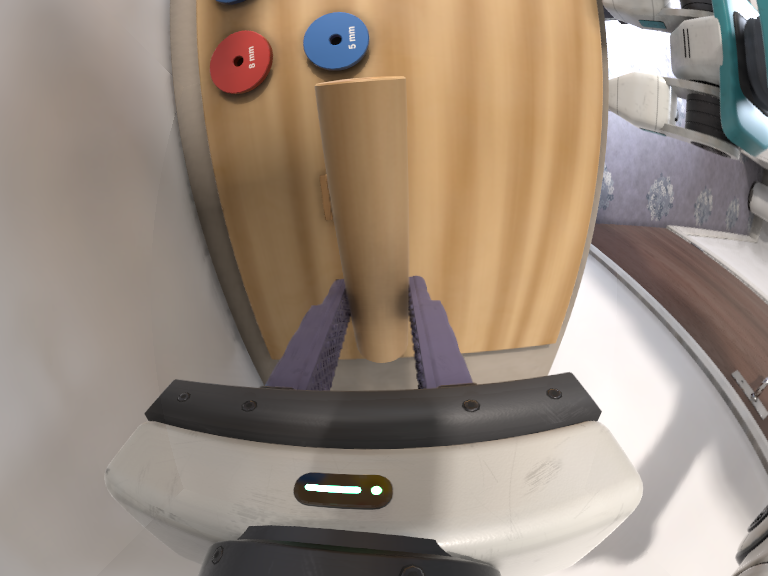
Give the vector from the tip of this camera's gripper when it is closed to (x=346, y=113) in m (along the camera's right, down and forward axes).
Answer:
(-0.011, -0.072, -0.106)

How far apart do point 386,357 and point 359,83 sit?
171 mm

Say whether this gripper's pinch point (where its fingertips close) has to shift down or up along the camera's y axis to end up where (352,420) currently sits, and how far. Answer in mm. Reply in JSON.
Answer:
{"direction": "down", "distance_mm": 28}

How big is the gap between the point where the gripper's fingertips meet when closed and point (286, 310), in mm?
139

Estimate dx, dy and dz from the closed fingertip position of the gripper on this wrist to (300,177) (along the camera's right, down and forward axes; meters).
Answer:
(-0.067, -0.096, 0.022)

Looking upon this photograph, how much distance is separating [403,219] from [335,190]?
3.7 centimetres

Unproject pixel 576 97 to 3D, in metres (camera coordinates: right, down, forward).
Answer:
(0.168, -0.166, 0.183)

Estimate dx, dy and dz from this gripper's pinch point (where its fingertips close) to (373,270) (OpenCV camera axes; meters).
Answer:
(-0.002, -0.013, -0.054)

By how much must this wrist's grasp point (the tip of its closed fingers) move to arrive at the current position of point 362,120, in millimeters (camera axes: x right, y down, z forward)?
(-5, -70, -105)

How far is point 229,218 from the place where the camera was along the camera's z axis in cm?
24.7

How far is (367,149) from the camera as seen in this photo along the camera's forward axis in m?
0.112

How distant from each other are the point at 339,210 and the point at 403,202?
0.031 meters

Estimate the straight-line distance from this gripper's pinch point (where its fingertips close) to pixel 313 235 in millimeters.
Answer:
93

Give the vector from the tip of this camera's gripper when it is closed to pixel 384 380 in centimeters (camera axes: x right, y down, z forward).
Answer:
(0.4, 11.8, 17.0)

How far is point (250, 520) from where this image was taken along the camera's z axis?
0.127ft

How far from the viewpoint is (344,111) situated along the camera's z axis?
0.333 ft

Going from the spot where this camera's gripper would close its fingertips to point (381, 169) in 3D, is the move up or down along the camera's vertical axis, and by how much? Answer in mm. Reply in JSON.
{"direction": "up", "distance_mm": 54}

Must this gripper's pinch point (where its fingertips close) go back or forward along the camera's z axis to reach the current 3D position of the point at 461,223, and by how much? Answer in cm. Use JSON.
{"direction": "forward", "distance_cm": 4.3}

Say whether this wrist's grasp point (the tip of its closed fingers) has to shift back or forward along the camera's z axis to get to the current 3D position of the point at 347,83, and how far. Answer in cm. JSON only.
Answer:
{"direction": "back", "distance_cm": 11.5}

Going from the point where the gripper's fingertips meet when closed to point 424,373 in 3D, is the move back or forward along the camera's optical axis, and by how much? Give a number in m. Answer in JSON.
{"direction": "back", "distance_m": 0.107}
